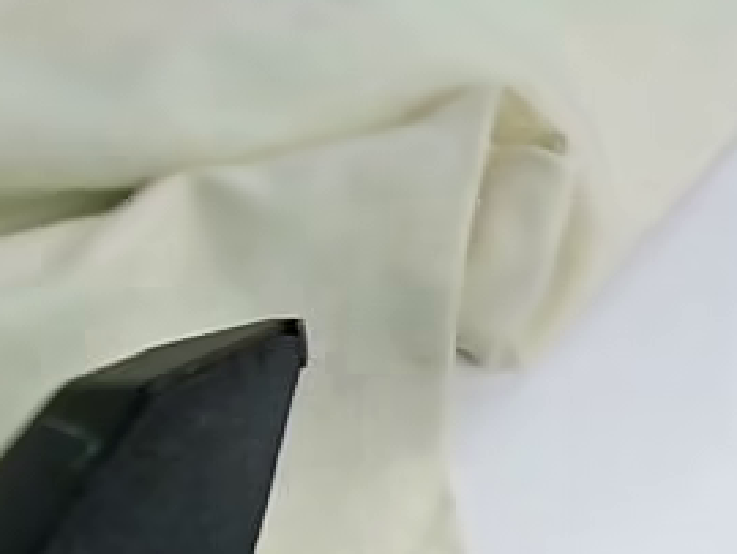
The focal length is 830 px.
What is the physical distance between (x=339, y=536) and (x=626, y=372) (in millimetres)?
73

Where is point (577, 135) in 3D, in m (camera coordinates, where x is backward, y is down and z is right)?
(-0.196, -0.035, 0.050)

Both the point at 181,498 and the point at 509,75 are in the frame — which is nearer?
the point at 181,498

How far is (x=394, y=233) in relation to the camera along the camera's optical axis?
170 millimetres

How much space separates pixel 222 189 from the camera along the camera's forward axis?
165 millimetres

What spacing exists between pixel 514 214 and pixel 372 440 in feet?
0.195

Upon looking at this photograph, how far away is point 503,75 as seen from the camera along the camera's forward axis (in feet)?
0.632

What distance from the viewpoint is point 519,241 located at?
0.182m

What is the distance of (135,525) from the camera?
72 mm

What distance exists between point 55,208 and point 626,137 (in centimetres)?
12.7

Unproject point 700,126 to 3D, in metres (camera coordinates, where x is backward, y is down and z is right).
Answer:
(-0.216, -0.042, 0.090)

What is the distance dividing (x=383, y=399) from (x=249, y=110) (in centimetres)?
6.2

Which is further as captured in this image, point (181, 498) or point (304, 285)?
point (304, 285)

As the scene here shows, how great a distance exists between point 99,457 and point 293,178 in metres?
0.106

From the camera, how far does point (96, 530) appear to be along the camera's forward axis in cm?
6.7

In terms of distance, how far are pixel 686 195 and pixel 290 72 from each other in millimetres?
103

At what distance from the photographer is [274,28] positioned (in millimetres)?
178

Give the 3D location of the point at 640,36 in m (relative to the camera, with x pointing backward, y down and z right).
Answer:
(-0.219, -0.067, 0.074)

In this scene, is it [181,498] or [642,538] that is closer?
[181,498]

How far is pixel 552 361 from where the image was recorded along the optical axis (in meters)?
0.177

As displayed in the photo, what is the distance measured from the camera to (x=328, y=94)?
177mm
